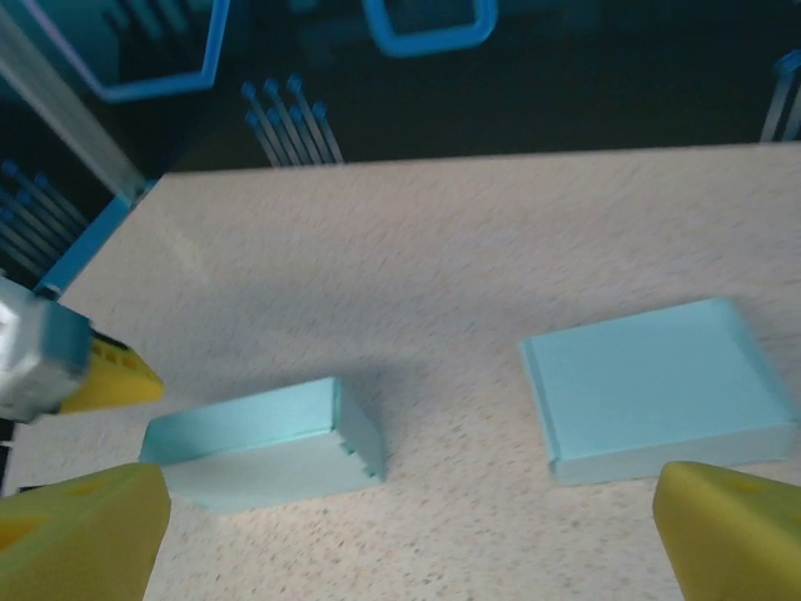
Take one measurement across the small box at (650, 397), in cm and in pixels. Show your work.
Actual span: about 15.4 cm
Opposite edges: (541, 421), (775, 372)
Apparent span = sqrt((775 - 541)^2 + (421 - 372)^2) = 239 px
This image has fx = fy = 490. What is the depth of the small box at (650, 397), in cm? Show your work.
Distance = focal length * actual span / apparent span = 490 * 15.4 / 239 = 31.6 cm
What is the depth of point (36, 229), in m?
0.748
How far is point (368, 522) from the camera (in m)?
0.375
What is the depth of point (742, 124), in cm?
49.0
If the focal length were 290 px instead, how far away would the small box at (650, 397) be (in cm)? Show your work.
Distance = focal length * actual span / apparent span = 290 * 15.4 / 239 = 18.7 cm
